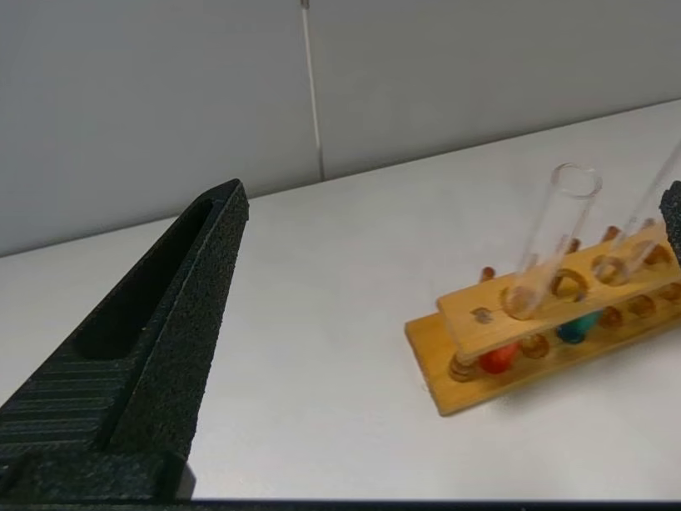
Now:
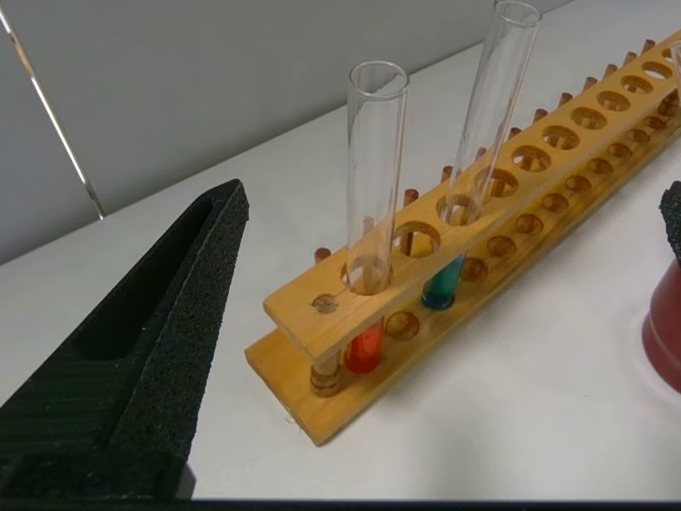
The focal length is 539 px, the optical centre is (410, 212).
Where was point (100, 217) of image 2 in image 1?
[319, 180]
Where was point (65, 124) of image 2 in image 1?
[320, 108]
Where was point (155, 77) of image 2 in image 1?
[392, 84]
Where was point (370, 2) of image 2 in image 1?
[586, 49]
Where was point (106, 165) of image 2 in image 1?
[337, 143]
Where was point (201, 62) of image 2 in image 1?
[429, 78]
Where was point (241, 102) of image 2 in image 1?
[451, 114]
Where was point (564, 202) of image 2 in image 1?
out of view
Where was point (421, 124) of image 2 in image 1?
[601, 168]
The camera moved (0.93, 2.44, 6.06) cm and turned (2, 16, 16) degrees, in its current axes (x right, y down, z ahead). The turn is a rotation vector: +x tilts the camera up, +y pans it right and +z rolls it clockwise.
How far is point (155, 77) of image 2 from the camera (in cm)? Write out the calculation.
Match in image 1: (392, 84)
Lens distortion: small
Corrected for the turn = (392, 84) rotated by (-2, -16, -16) degrees = (204, 129)
Parallax in y = 129 - 77 = 52 px
Pixels from centre = 129 - 212 = -83 px
Depth = (focal length * move down - pixels from centre * move ahead) / parallax = (539 * 2.44 - (-83) * 6.06) / 52 = (1315.16 - (-502.98)) / 52 = 1818.14 / 52 = 35.0 cm
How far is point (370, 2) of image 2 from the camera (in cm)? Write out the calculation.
Match in image 1: (586, 49)
Lens distortion: small
Corrected for the turn = (586, 49) rotated by (-2, -16, -16) degrees = (385, 55)
Parallax in y = 55 - 2 = 53 px
Pixels from centre = 55 - 212 = -157 px
Depth = (focal length * move down - pixels from centre * move ahead) / parallax = (539 * 2.44 - (-157) * 6.06) / 53 = (1315.16 - (-951.42)) / 53 = 2266.58 / 53 = 42.8 cm
